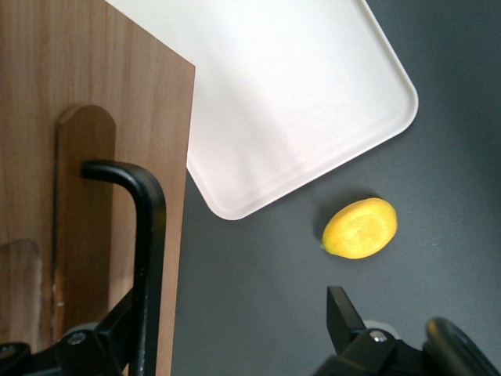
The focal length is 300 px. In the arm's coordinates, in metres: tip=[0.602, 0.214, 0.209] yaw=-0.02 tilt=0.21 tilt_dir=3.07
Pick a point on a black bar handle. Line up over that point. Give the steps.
Black bar handle: pixel (142, 184)
Going straight down, the gripper lands at: (286, 209)
Error right in the image ~ -0.026 m
Error up in the image ~ 0.059 m
Image right, in the arm's axes = (cos(yaw), sin(yaw)) = (cos(-0.02), sin(-0.02)) = (1.000, -0.020)
Image up, in the arm's axes = (-sin(yaw), cos(yaw)) = (0.020, 1.000)
Move = error right * image right + error up * image up = -0.026 * (1.000, -0.020) + 0.059 * (0.020, 1.000) = (-0.025, 0.060) m
Goal = tip + move = (0.602, 0.214) + (-0.025, 0.060) = (0.577, 0.274) m
Distance to move = sqrt((-0.025)**2 + 0.060**2) = 0.065 m
Already lined up (within 0.02 m)? 0.065 >= 0.02, so no
